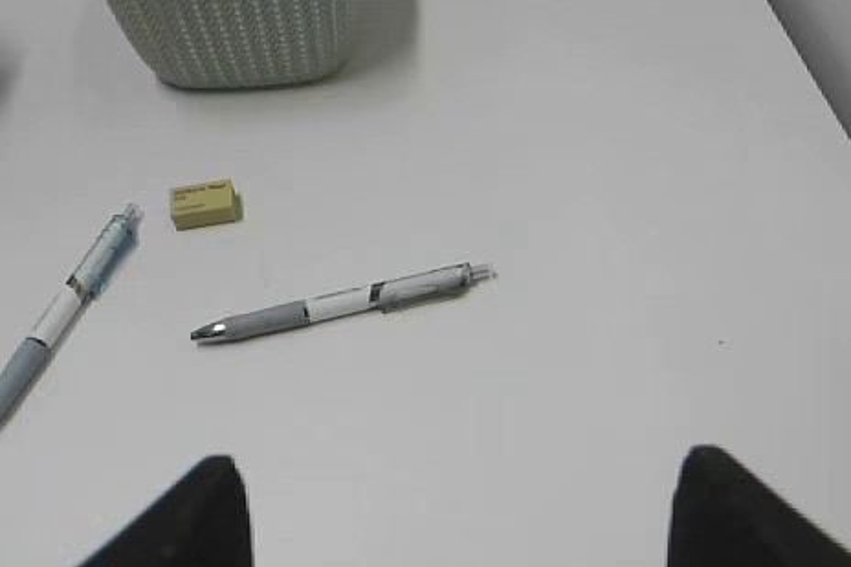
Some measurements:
Operator: In the camera view, which side of the pen located at 85,285, left or right, faces toward the gripper?
Robot: right
Operator: To move the pen located at 85,285 away from the middle of the image, do I slide it left or right?
Robot: left
